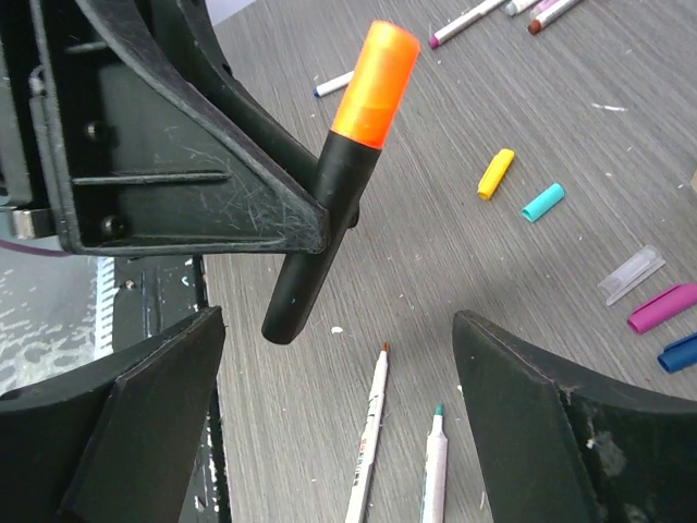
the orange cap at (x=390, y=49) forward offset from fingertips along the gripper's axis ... 39 mm
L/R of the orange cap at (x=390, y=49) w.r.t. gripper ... Right
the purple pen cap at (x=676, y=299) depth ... 248 mm
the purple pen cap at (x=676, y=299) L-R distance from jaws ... Right 198 mm
